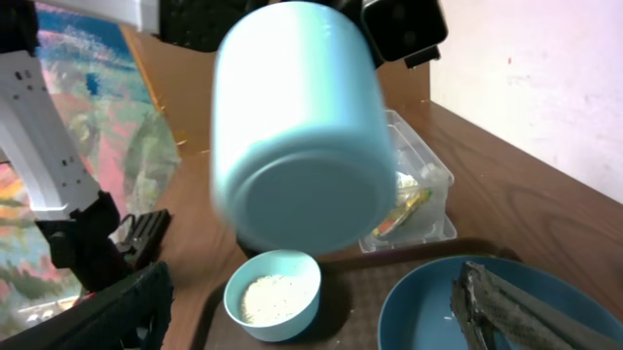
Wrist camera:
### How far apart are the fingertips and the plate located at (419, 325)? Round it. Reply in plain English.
The gap between the jaw tips and the plate located at (419, 325) is about 30cm.

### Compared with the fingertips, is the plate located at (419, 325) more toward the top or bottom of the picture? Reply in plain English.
The plate located at (419, 325) is closer to the bottom edge than the fingertips.

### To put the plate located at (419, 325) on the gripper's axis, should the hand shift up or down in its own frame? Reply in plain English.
For pointing at the plate located at (419, 325), the required vertical shift in gripper coordinates is down.

